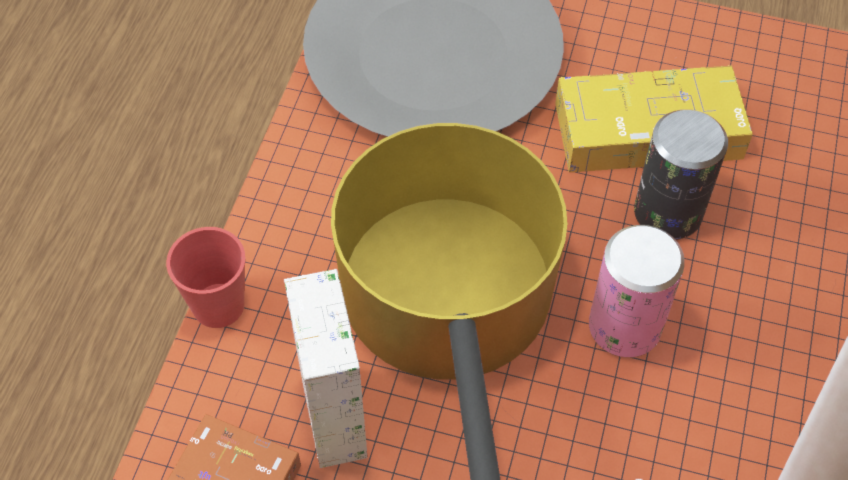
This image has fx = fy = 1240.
**Please estimate how far the can @ x=635, y=290 lies from the pot @ x=449, y=257.**
Approximately 213 millimetres.

**Work out how far the box @ x=632, y=108 is from the camera's viewpoint.**
That's 1204 millimetres.

**What's the z-distance of the can @ x=635, y=290 from the camera?**
The can @ x=635, y=290 sits about 1004 millimetres away.

**Distance from camera to point x=621, y=418: does it exceed 500 millimetres? Return a boolean.**
True

**What's the distance to point x=745, y=62 from the camera position?**
Looks like 1291 millimetres.

**I wonder if point x=323, y=325 is further away from the camera than point x=236, y=222. Return a boolean.**
False

**Between point x=641, y=281 and the pot @ x=449, y=257, what's closest to the camera?**
Pretty sure it's point x=641, y=281.

